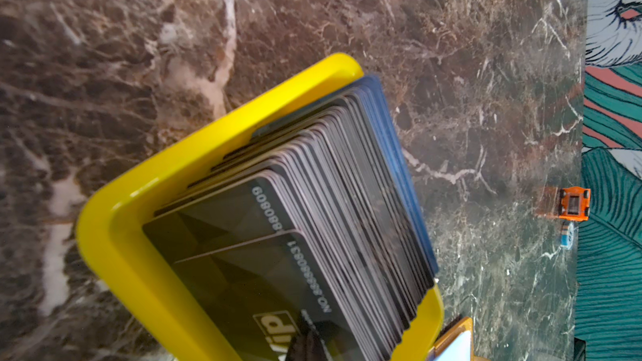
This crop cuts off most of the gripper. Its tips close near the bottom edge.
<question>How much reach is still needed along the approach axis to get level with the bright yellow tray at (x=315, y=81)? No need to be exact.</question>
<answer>The bright yellow tray at (x=315, y=81): 3 centimeters.</answer>
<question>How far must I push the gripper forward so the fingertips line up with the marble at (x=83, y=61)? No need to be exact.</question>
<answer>Around 3 centimeters forward.</answer>
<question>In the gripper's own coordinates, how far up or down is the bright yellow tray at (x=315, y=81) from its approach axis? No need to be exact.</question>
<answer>Go 8 centimeters up.</answer>
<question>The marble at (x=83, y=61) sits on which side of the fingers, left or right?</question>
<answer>Left for the marble at (x=83, y=61).</answer>
